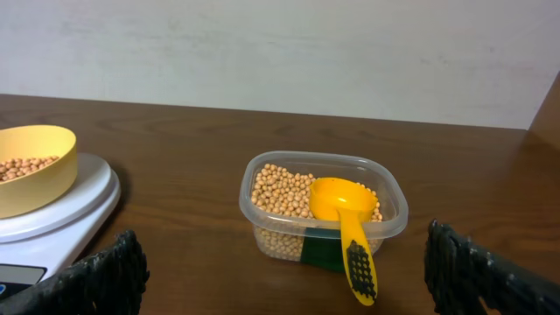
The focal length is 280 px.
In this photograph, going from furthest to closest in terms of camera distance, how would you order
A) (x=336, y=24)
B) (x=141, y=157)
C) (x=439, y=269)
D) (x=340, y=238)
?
1. (x=336, y=24)
2. (x=141, y=157)
3. (x=340, y=238)
4. (x=439, y=269)

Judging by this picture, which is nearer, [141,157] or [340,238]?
[340,238]

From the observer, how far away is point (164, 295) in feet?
0.832

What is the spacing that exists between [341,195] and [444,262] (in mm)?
221

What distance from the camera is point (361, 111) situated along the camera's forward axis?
62.5 centimetres

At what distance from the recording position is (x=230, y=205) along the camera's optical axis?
1.181ft

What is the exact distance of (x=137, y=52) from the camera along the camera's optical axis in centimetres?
55.8

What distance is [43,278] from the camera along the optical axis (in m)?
0.236

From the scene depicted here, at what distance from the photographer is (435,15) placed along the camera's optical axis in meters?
0.528

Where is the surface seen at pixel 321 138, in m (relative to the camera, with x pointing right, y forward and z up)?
(0.083, 0.533, 0.032)

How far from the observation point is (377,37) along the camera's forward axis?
546 mm

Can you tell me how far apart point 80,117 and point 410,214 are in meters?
0.599

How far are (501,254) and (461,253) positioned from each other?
0.334 meters

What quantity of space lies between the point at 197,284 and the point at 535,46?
2.420ft

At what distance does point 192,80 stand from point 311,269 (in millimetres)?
456

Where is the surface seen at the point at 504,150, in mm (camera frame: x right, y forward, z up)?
(442, 547, 10)

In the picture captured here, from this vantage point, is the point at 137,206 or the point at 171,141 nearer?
the point at 137,206

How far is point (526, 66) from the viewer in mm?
576

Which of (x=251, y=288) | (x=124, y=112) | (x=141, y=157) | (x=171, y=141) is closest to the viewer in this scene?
(x=251, y=288)

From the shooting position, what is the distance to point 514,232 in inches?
13.98

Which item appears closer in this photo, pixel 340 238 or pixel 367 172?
pixel 340 238

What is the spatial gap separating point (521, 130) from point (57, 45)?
3.278ft

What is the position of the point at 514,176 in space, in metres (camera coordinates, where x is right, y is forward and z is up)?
(0.398, 0.471, -0.034)
